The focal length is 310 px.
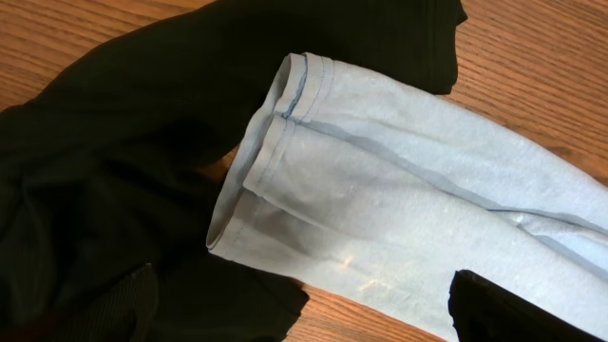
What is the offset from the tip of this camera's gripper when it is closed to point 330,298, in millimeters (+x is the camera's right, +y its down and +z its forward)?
(21, 67, 149)

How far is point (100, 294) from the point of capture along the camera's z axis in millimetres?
71

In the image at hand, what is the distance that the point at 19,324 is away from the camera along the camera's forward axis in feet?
0.699

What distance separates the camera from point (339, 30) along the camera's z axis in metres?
0.184

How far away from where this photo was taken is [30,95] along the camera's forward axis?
211 mm

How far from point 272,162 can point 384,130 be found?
75 mm

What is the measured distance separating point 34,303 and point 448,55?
12.49 inches

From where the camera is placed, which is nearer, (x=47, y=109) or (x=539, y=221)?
(x=47, y=109)

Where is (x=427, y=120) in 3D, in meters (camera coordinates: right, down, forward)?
(0.079, -0.033, 0.198)

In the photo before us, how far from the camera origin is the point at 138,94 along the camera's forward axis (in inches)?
7.29

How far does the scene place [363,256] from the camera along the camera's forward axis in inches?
8.40

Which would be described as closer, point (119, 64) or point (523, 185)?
point (119, 64)

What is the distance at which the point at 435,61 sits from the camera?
7.44 inches

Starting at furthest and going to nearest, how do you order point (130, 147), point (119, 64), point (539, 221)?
point (539, 221) > point (130, 147) > point (119, 64)

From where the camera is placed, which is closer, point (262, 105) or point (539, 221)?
point (262, 105)

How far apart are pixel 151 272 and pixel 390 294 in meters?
0.181

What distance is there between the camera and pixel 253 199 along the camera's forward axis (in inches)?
7.85

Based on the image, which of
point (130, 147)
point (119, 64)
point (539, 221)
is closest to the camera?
point (119, 64)

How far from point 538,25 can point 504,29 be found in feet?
0.076

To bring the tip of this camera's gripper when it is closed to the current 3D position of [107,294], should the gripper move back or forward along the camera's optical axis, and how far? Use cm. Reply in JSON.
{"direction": "back", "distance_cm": 2.3}

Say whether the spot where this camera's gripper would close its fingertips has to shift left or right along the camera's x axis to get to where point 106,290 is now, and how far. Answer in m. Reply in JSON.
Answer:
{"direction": "left", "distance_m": 0.046}

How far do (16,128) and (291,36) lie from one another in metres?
0.171

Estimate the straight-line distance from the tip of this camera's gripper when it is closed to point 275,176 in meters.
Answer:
0.108

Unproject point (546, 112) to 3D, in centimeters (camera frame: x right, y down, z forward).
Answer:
(17.5, -4.3, 22.2)

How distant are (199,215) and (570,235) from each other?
0.267 m

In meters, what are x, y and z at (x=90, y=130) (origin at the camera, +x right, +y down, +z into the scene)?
(-0.132, -0.025, 0.188)

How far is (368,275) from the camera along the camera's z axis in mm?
218
